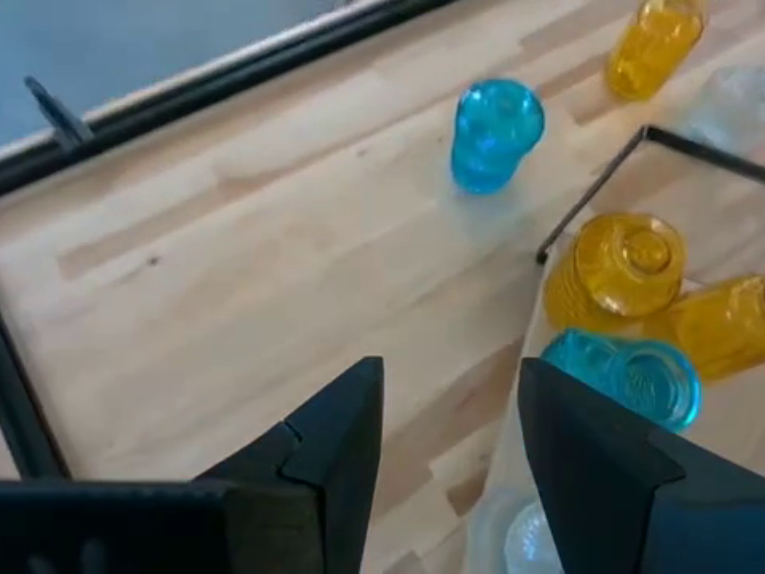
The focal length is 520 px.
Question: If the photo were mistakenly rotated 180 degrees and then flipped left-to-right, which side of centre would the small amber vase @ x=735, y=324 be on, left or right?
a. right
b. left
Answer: a

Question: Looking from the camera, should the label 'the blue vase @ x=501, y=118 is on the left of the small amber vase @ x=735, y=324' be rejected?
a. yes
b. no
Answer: b

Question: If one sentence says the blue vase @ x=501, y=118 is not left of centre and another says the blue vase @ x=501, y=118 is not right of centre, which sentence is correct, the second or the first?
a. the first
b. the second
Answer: a

